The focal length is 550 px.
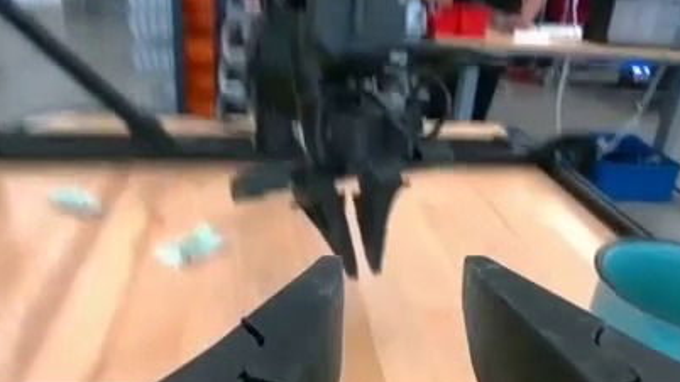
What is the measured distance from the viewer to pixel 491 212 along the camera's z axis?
2.026 feet

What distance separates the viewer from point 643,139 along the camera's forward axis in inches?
121.80

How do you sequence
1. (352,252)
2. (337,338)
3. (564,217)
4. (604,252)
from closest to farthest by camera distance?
(337,338), (604,252), (352,252), (564,217)

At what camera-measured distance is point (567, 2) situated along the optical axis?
246.7 cm

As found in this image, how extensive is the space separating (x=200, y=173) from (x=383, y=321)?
33.1 centimetres

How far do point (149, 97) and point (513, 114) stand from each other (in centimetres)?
215.0

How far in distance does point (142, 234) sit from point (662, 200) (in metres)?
2.782

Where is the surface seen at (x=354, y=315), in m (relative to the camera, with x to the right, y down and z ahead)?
(0.011, 0.098, 0.434)

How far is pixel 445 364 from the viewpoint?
391 millimetres

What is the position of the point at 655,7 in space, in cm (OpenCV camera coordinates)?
(131.8, -76.8, 223.5)

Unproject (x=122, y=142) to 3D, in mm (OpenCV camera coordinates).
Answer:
(-271, -60, 682)

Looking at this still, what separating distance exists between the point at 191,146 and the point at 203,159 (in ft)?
0.073

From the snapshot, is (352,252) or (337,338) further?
(352,252)

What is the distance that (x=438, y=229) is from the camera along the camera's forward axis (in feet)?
1.889

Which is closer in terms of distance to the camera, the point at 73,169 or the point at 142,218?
the point at 142,218

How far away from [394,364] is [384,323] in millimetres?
44

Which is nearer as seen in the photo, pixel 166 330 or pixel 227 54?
pixel 166 330

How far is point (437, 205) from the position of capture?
62.7cm

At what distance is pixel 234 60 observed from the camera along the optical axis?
87.46 inches

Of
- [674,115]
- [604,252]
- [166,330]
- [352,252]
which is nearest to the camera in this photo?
[604,252]

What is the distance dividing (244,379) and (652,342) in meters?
0.316

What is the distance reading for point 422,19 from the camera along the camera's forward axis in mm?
2190

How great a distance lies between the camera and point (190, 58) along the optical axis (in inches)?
96.16
